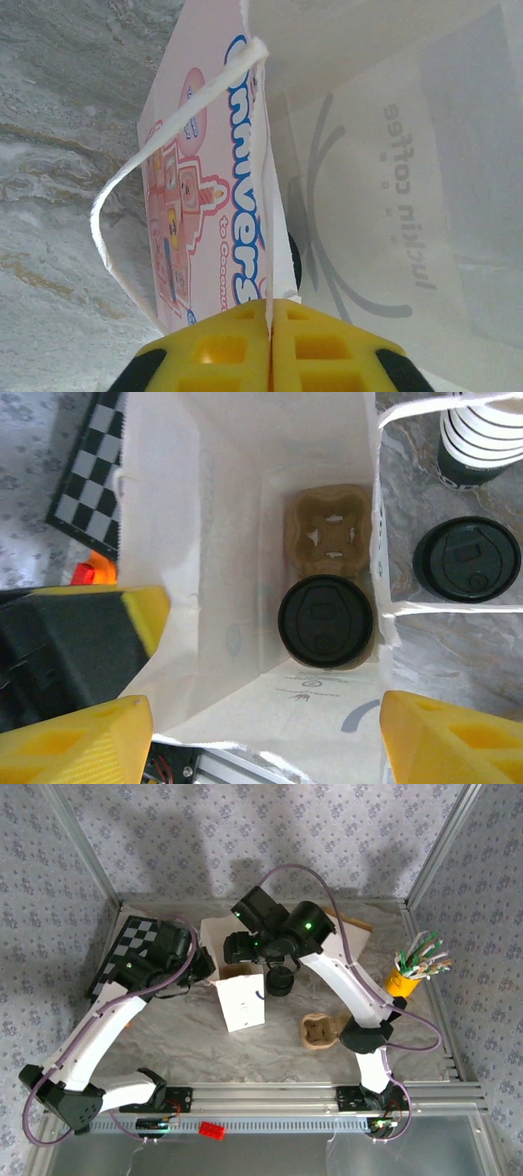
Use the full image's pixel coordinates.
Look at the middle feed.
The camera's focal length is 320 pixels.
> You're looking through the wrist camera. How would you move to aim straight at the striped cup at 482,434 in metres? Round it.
0.17 metres to the right and 0.08 metres up
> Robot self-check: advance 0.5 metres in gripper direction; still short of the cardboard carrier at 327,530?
no
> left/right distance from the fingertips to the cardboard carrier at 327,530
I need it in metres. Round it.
0.08 metres to the right
